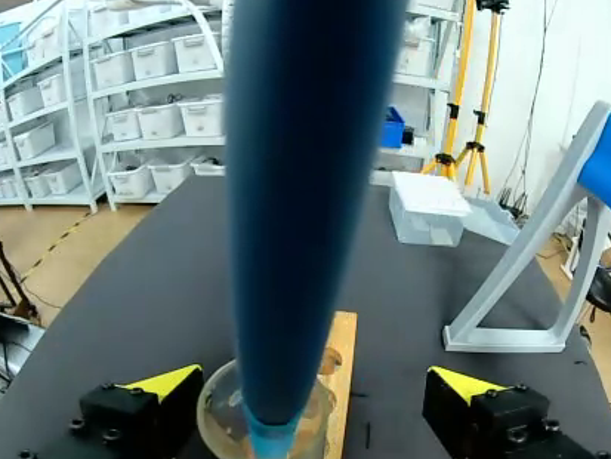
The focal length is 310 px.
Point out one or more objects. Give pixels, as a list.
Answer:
- glass tube [225, 434]

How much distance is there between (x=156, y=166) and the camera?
1.949m

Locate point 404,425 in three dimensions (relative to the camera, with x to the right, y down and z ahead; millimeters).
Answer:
(83, 163, 214)

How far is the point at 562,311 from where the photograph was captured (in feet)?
0.826

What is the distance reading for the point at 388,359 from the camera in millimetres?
277

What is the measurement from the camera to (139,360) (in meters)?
0.266

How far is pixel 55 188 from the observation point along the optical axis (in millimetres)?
2209

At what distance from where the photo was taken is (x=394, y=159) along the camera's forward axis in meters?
2.094

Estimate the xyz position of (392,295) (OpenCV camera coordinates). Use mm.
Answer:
(103, 77, 354)

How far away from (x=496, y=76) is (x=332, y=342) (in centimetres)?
239.9

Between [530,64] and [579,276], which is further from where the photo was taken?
[530,64]

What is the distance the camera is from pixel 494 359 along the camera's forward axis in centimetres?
26.5

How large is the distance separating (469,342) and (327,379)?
189 mm

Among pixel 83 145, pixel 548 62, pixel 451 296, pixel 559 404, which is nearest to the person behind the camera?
pixel 559 404

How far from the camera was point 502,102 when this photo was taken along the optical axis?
1.849 meters

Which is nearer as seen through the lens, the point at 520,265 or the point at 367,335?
the point at 520,265

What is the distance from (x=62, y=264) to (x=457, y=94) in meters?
2.561

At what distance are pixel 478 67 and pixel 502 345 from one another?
2.190 meters
